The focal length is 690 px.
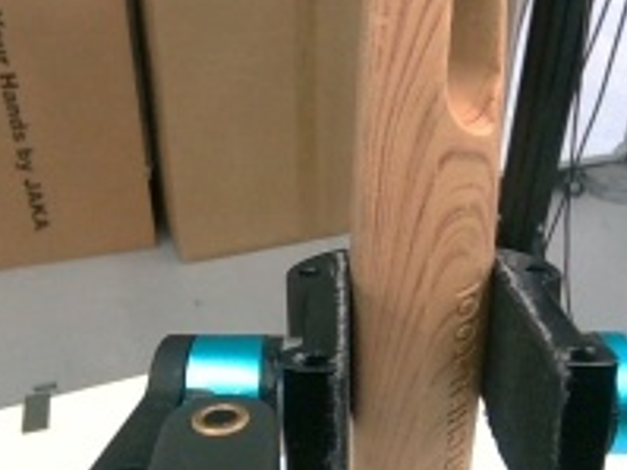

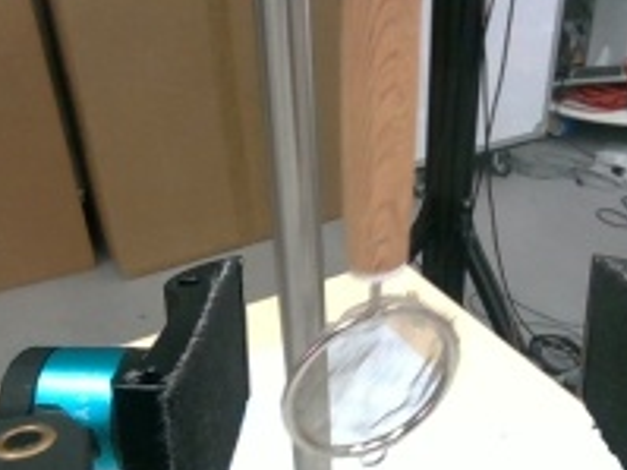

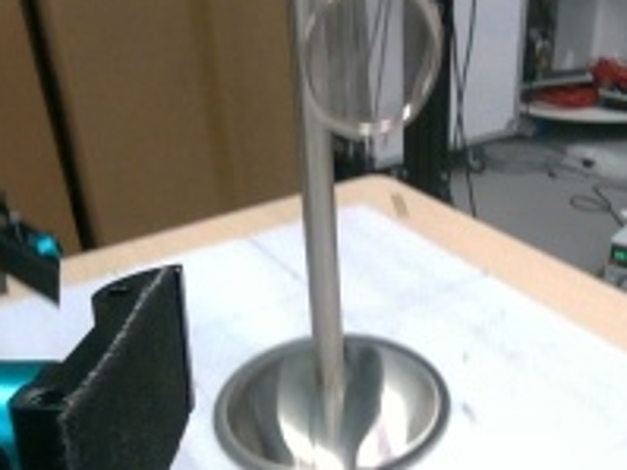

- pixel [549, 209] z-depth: 2.32 m
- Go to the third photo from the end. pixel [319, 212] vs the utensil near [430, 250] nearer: The utensil near [430, 250]
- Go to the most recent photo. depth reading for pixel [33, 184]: 1.90 m
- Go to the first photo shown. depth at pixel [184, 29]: 1.68 m
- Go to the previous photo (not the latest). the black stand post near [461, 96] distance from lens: 1.37 m
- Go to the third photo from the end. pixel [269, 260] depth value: 1.99 m
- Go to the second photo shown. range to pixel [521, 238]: 2.15 m
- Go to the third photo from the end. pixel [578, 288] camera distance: 1.94 m
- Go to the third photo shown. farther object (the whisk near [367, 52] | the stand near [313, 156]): The stand
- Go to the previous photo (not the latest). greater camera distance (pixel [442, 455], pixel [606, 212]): Pixel [606, 212]
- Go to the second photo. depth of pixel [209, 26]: 1.82 m
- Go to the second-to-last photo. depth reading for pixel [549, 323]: 1.75 m
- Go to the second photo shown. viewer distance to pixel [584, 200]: 2.37 m
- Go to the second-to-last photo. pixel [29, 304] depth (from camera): 1.86 m
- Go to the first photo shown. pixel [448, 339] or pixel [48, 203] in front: Pixel [448, 339]
